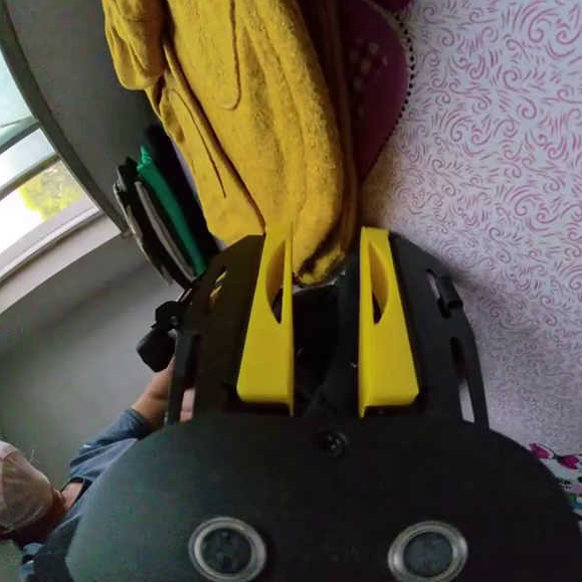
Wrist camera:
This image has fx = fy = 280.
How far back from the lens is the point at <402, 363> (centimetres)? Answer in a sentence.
The point at <402, 363> sits 6.9 cm from the camera.
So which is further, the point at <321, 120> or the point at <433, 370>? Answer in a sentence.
Between the point at <321, 120> and the point at <433, 370>, the object deeper in the scene is the point at <321, 120>.
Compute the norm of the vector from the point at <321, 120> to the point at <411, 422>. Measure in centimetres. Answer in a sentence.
The point at <321, 120> and the point at <411, 422> are 11.4 cm apart.
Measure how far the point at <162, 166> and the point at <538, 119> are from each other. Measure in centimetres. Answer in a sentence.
Going straight from the point at <162, 166> to the point at <538, 119> covers 93.4 cm.
